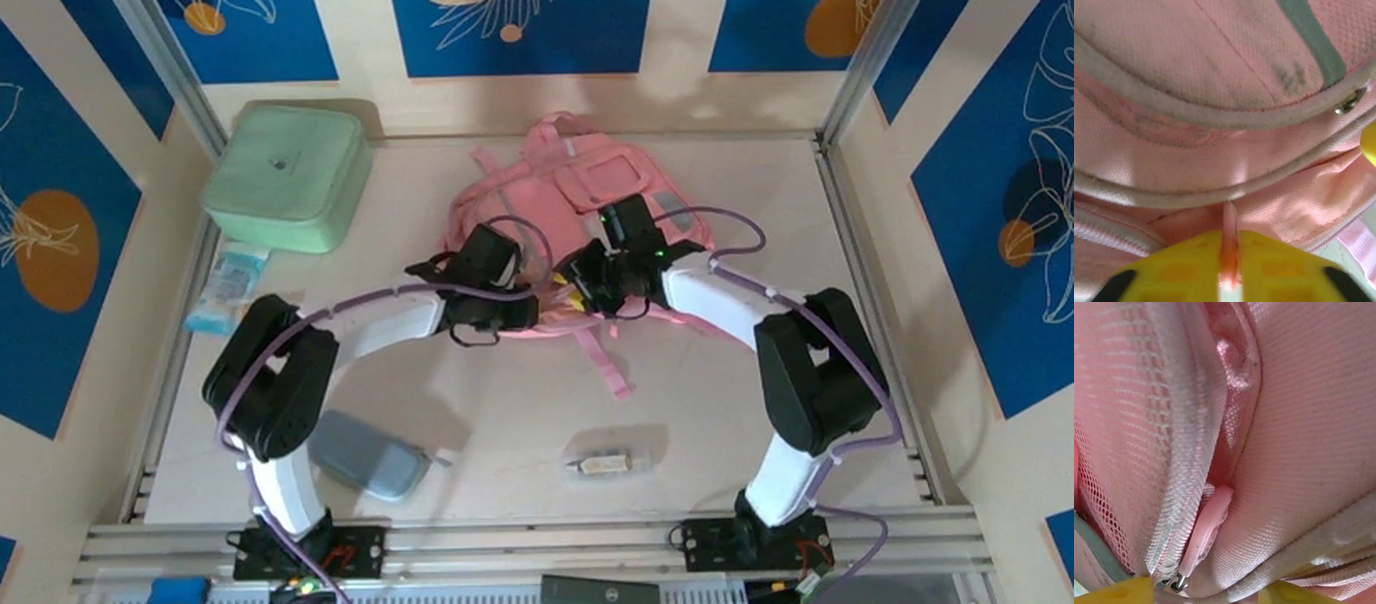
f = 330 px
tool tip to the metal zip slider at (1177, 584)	1.1 centimetres.
